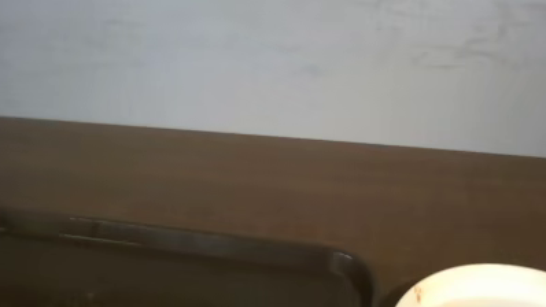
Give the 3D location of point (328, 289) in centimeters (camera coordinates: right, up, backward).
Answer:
(4.6, -11.1, -35.2)

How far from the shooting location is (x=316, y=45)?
58.6 centimetres

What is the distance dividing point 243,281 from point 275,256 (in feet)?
0.127

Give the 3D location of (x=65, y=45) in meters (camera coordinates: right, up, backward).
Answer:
(-0.285, 0.148, -0.660)

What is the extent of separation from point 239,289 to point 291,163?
239 mm

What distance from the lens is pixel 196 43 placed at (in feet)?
2.028

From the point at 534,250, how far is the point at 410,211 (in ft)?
0.408

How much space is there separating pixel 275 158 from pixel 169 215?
173mm

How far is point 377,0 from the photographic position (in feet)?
1.796

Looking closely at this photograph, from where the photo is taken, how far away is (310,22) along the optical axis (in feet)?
1.888

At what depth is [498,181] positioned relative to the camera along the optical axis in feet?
1.697

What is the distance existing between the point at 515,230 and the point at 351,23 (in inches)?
12.38

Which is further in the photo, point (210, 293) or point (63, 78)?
point (63, 78)

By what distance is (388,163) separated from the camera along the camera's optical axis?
565 millimetres

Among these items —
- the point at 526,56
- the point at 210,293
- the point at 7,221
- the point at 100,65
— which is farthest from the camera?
the point at 100,65

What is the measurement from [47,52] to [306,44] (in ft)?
1.208

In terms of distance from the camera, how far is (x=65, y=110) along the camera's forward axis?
0.703m

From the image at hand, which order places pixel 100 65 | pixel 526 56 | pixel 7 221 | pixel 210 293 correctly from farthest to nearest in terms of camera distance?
pixel 100 65
pixel 526 56
pixel 7 221
pixel 210 293

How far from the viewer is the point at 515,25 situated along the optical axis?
0.522 metres

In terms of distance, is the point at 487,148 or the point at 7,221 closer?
the point at 7,221

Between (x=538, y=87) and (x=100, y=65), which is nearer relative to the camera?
(x=538, y=87)

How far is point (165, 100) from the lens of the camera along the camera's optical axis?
66.2cm

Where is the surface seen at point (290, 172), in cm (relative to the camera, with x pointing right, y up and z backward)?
(2.3, -2.3, -54.8)
